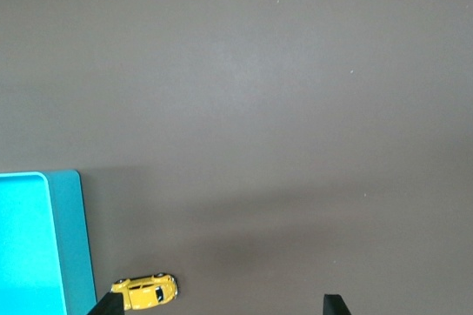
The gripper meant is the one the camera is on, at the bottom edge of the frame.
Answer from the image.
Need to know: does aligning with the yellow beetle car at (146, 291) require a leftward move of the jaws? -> Yes
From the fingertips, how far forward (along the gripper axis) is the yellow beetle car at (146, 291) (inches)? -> The approach-axis offset between the TCP and the yellow beetle car at (146, 291) is 14 in.
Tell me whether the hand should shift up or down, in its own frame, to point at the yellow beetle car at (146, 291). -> To aim directly at the yellow beetle car at (146, 291), the end effector must shift, in its own frame, down.
